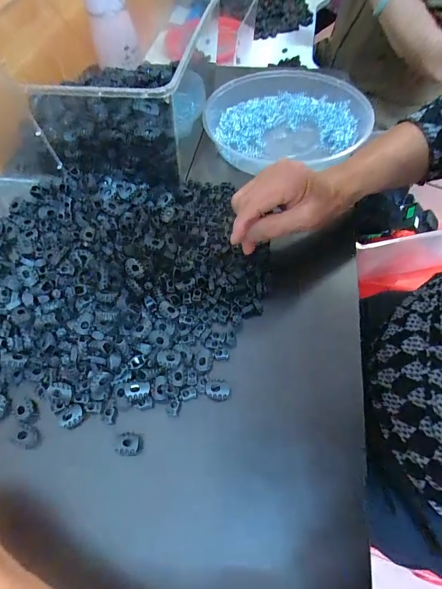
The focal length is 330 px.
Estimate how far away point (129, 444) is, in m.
0.271
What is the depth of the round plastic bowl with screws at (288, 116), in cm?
48.3
